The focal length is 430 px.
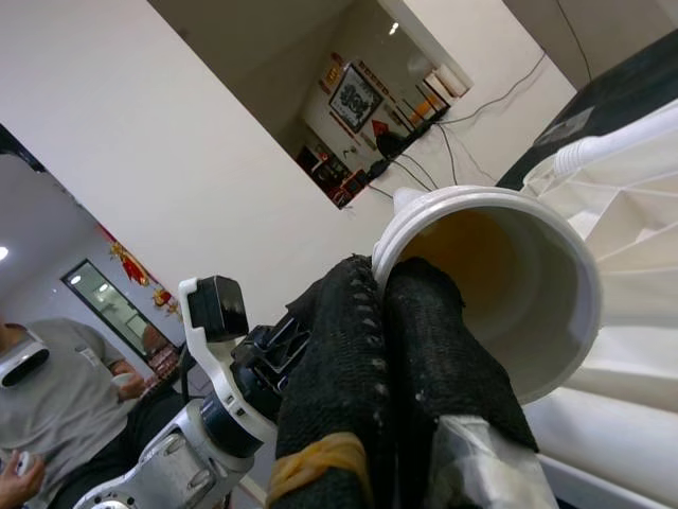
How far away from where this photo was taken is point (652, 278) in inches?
10.26

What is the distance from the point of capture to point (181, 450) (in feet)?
0.813

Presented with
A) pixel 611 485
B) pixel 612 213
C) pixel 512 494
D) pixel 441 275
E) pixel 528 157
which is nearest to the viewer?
pixel 512 494

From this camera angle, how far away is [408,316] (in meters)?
0.072

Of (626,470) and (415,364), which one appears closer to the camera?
(415,364)

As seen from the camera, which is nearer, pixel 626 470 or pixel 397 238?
pixel 397 238

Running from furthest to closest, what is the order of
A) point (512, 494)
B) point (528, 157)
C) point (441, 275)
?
point (528, 157)
point (441, 275)
point (512, 494)

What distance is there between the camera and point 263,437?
0.778 ft

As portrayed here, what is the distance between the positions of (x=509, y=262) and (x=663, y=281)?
19.6 centimetres

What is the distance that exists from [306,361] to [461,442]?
27 millimetres

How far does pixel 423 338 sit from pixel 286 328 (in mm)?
164

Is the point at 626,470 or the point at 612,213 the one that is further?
the point at 612,213

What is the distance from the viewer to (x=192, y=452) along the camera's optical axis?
0.248 metres

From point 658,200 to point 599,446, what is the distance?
206mm

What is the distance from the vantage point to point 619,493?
174 mm

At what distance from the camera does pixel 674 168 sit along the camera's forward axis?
30.9cm

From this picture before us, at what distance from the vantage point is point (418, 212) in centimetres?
9.0

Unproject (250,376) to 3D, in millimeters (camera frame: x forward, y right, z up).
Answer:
(231, -48, -69)

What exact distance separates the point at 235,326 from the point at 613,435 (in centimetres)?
20.9

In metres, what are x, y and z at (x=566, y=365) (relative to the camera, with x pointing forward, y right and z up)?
(0.101, 0.054, -0.027)

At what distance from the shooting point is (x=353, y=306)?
7.2 centimetres

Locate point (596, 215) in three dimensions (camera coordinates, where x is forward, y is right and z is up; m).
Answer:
(0.366, 0.222, 0.030)

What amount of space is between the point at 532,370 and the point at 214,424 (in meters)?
0.199
